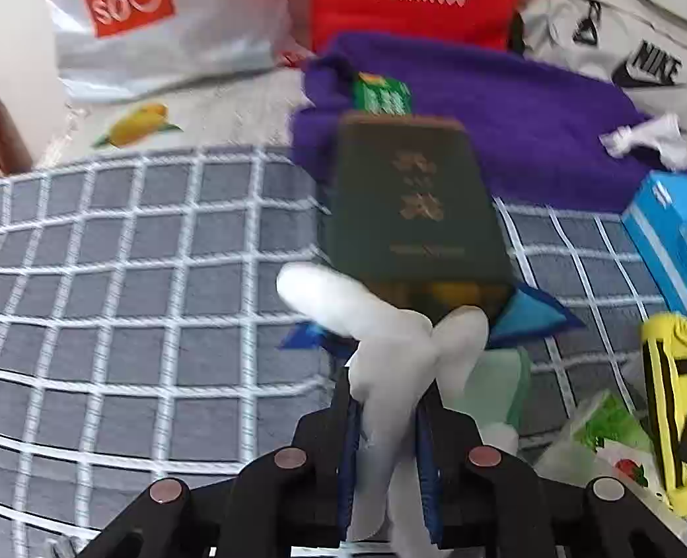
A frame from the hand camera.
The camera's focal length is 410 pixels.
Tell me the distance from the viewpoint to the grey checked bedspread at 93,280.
Approximately 22 centimetres.
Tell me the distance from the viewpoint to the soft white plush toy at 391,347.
Approximately 11 centimetres.
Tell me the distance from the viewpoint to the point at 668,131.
Approximately 26 centimetres.
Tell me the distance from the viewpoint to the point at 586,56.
Approximately 36 centimetres.
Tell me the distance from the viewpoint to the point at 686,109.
Approximately 37 centimetres.
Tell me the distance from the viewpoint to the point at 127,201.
Approximately 25 centimetres.
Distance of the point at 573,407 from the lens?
Maybe 18 centimetres.
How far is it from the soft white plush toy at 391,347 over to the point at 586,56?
Somewhere around 46 centimetres.
